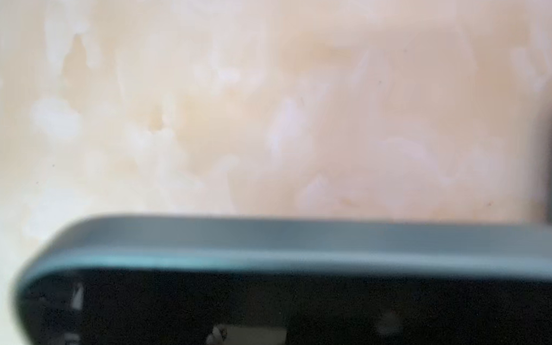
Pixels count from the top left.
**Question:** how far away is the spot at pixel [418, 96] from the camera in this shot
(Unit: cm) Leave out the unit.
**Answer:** 11.3

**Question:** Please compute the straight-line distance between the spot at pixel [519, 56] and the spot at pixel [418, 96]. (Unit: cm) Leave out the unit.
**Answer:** 3.3

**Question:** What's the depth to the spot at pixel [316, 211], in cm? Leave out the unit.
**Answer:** 11.6

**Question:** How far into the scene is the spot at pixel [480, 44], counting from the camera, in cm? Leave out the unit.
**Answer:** 11.1

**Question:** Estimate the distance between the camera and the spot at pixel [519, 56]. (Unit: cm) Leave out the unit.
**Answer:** 10.9

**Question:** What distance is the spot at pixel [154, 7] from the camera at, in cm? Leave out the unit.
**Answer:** 12.8

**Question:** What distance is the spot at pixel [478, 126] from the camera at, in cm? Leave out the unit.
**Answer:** 11.0

